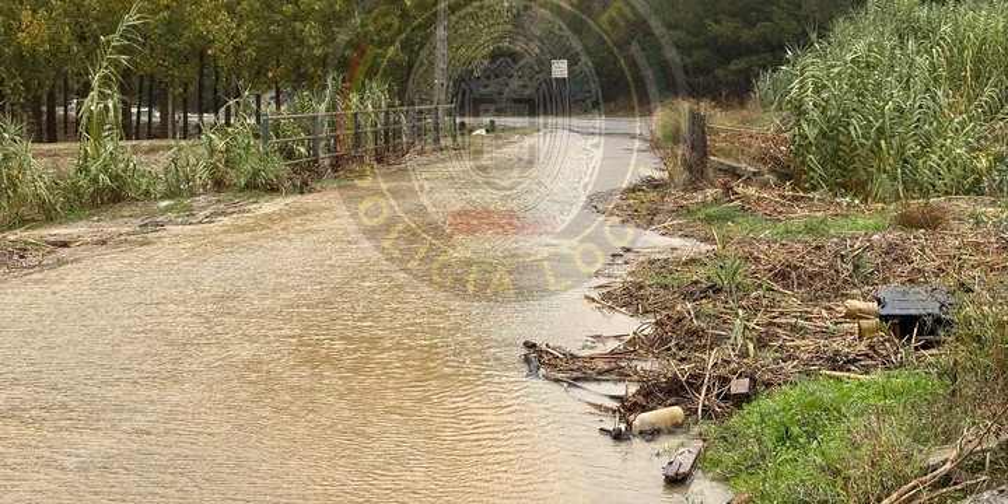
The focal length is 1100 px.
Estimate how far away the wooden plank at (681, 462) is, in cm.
459.0
